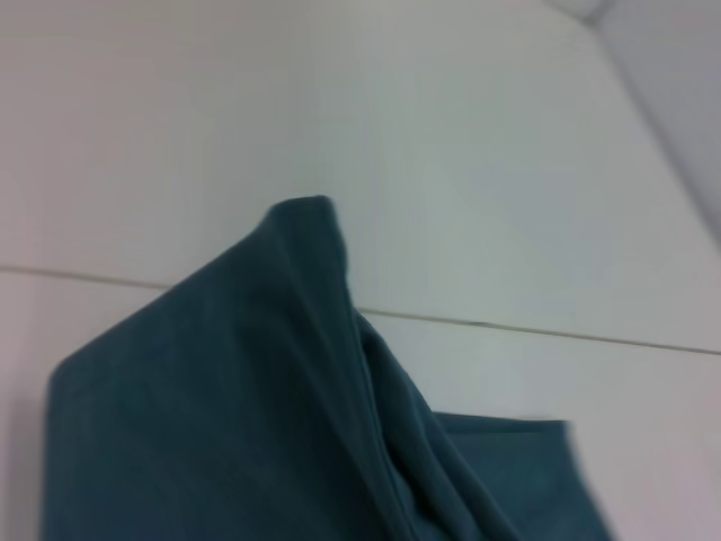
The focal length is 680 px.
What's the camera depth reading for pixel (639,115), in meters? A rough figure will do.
roughly 0.95 m
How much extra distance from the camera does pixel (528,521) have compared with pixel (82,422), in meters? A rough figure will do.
roughly 0.11 m
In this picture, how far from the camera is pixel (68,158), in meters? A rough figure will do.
roughly 0.39 m
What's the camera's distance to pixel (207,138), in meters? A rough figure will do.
roughly 0.46 m
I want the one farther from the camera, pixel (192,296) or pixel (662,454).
pixel (662,454)
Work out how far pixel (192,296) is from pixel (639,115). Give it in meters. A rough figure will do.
roughly 0.78 m
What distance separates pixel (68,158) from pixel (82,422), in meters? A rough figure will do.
roughly 0.16 m
